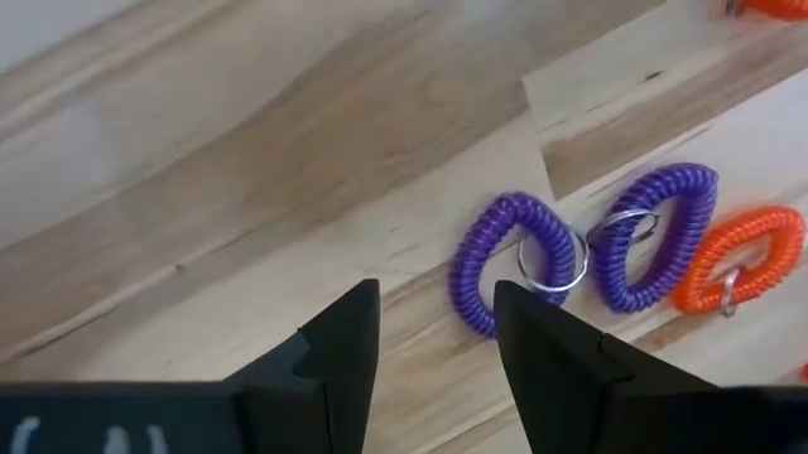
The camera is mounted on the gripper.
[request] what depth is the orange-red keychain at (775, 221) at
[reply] about 16.4 centimetres
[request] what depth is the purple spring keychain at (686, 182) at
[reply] about 14.6 centimetres
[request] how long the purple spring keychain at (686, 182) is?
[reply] about 6.0 centimetres
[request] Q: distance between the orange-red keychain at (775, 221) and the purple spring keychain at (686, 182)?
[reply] about 5.4 centimetres
